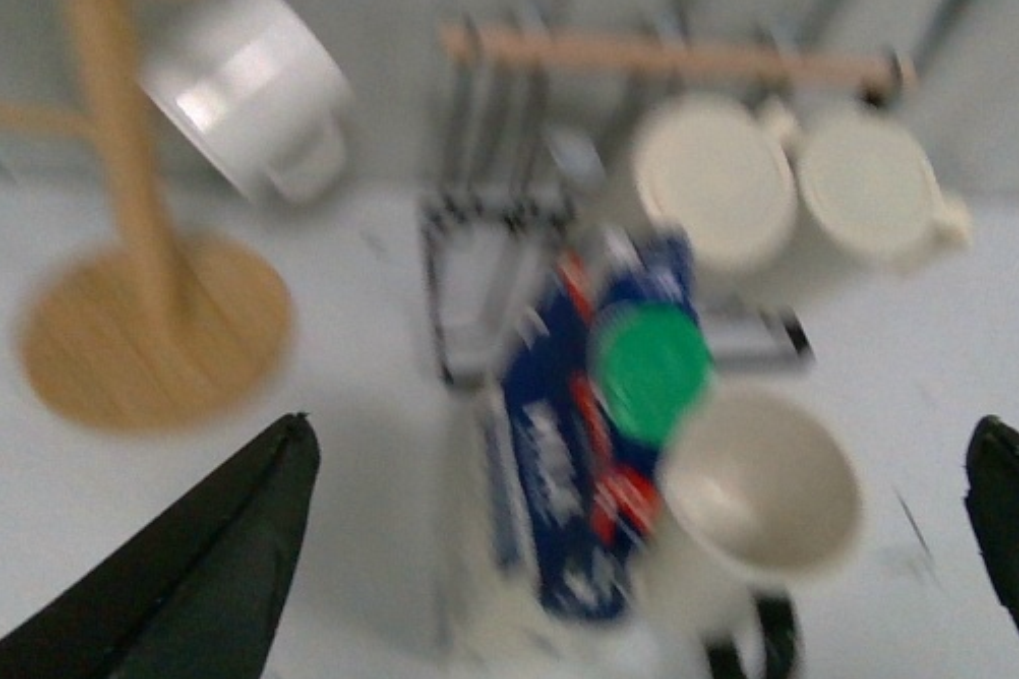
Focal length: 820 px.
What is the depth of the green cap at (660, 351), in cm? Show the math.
True size ≈ 3.5 cm
Edge pixels: (611, 417), (688, 315)
Size in pixels = √((688 - 611)² + (417 - 315)²) = 128 px
Distance from the camera = focal length · true size / size in pixels = 820 · 3.5 / 128 = 22.4 cm
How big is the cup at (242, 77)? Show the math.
True size ≈ 10.2 cm
Edge pixels: (184, 19), (339, 174)
Size in pixels = √((339 - 184)² + (174 - 19)²) = 219 px
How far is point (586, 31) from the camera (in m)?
0.43
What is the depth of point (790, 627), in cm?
30.4
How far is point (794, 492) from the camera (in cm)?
37.4
